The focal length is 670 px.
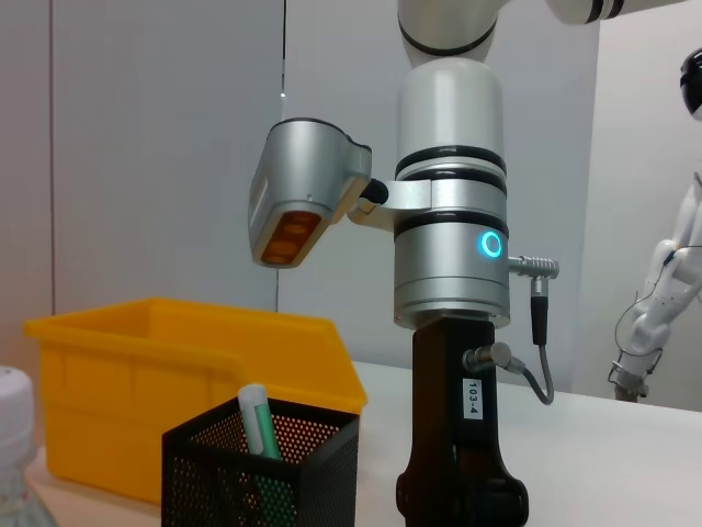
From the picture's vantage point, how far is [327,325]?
540mm

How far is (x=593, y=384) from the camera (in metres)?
2.58

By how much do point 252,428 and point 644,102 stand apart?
2.44 m

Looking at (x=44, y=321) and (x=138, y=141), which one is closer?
(x=44, y=321)

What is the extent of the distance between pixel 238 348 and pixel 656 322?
1.56 metres

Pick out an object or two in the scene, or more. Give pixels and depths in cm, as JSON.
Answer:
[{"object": "bin", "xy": [166, 374], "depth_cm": 44.3}, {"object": "pen holder", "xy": [264, 462], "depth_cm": 28.9}]

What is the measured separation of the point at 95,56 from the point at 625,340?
1721 mm

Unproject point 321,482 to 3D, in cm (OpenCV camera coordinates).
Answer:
(-1.0, 9.9, 30.9)

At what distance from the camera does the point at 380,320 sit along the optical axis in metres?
0.91

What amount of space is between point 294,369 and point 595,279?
221.0 cm

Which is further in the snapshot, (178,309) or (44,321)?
(178,309)

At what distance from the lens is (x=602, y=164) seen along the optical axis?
8.122ft

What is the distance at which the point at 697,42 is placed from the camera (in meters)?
2.36

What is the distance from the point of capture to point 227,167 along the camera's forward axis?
2.618 ft

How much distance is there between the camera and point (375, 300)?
2.969 feet

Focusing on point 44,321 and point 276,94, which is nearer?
point 44,321

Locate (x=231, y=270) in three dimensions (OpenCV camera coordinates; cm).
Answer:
(-13.9, 0.5, 82.8)

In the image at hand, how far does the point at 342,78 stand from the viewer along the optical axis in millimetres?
886
